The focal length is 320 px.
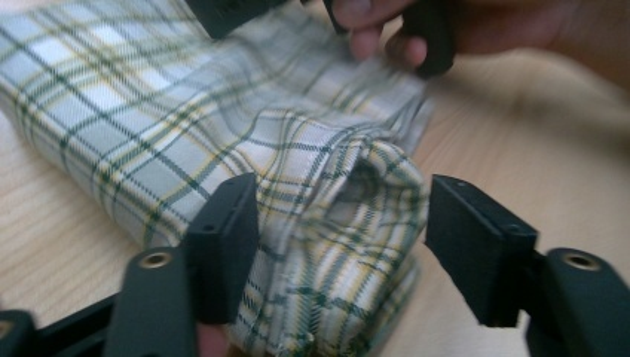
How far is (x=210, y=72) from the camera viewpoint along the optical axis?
16.8 cm

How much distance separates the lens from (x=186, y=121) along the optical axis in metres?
0.141

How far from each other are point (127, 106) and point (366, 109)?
11.9 cm

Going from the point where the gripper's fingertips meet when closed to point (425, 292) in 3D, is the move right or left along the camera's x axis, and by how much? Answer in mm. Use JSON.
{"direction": "right", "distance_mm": 34}

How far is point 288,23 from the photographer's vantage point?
0.221 meters

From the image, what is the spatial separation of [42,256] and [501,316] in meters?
0.140

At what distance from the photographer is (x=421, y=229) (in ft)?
0.373

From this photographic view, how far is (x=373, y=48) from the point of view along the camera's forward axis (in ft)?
0.655

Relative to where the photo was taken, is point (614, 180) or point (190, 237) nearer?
point (190, 237)

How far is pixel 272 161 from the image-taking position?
13.8 cm

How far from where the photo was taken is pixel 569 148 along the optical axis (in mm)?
204

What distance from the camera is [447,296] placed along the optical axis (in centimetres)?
12.7

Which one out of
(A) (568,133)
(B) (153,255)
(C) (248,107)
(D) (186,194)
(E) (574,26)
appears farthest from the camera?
(A) (568,133)

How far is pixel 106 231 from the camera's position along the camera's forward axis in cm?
11.8

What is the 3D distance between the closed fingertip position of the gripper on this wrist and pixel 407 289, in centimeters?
4.6

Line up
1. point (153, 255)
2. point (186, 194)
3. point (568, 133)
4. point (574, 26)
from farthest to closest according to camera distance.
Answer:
point (568, 133) → point (574, 26) → point (186, 194) → point (153, 255)

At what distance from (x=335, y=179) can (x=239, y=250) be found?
0.050 metres

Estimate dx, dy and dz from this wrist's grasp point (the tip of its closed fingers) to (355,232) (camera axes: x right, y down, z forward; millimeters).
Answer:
(4, 11, -5)

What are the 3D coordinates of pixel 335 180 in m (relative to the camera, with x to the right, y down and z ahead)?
(0.007, 0.001, 0.116)

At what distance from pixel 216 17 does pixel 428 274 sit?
0.159 m

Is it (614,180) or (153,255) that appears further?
(614,180)

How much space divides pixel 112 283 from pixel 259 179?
0.061m

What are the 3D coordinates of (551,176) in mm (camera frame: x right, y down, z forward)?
(136, -1, 184)

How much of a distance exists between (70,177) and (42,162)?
0.053ft

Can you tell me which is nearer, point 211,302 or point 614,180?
point 211,302

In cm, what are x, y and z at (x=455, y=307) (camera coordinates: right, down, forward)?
(5.4, 5.0, 12.4)

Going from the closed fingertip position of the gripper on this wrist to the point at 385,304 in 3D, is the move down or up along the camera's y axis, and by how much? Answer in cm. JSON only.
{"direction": "down", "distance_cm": 3.8}
